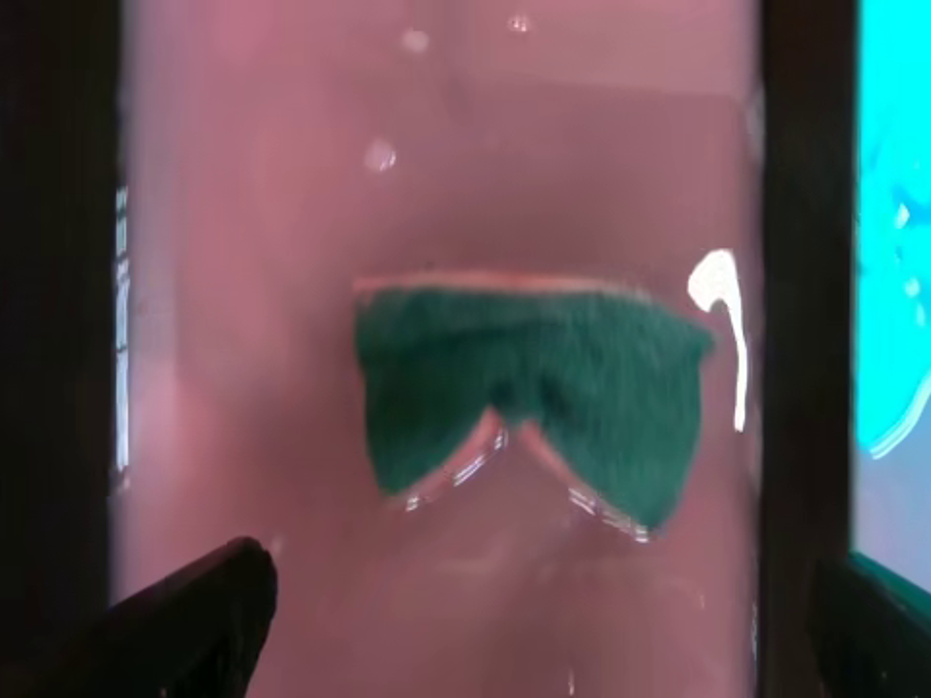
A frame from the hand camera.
### In a straight line, how far is the green sponge at pixel (578,359) from the fingertips (cm)? Use a full sentence.
From the fingertips, the distance to the green sponge at pixel (578,359) comes to 7.7 centimetres.

